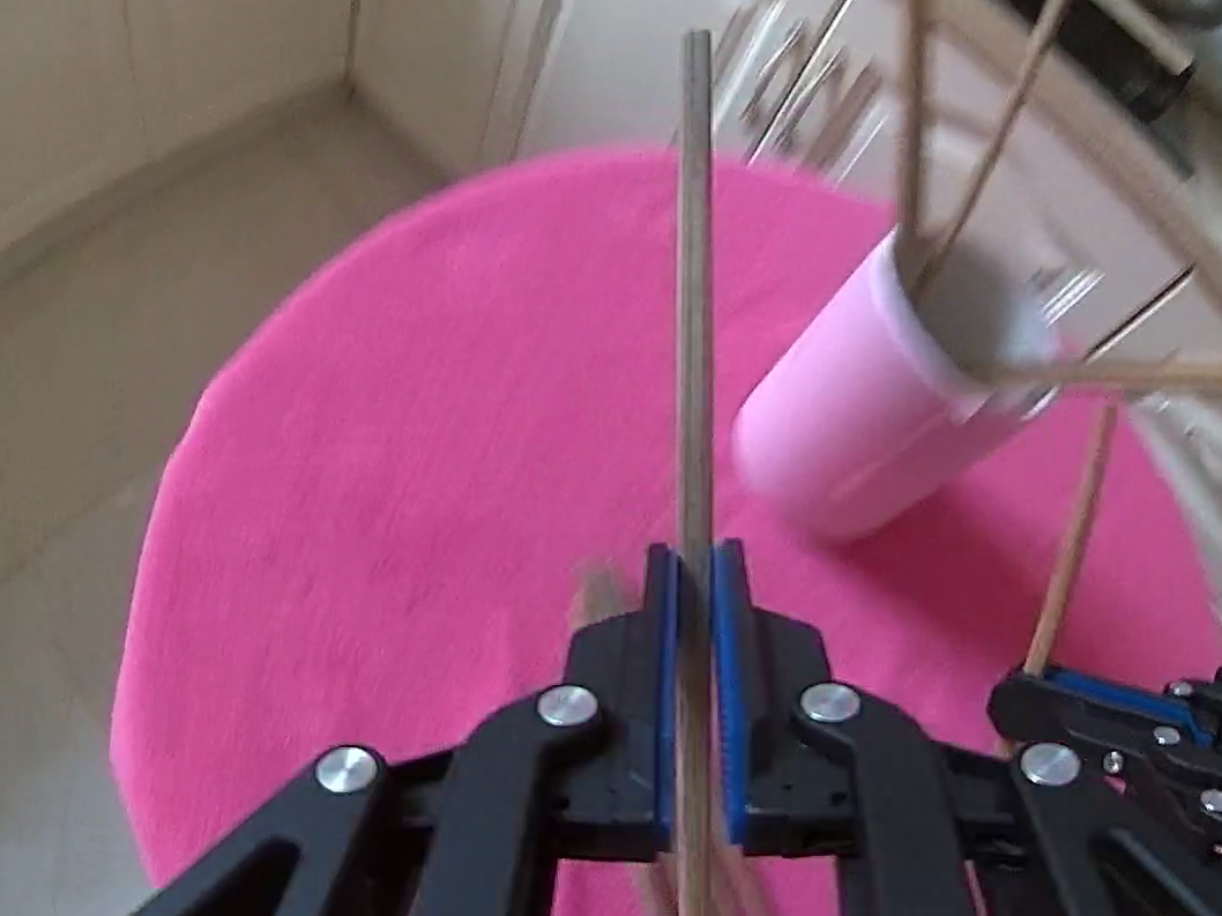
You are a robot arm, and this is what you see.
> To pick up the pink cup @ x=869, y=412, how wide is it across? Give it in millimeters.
75
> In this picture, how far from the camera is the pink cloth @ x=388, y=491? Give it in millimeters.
231
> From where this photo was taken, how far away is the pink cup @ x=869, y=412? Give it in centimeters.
22.7
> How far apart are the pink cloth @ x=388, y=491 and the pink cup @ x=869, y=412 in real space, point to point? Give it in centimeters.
16.6
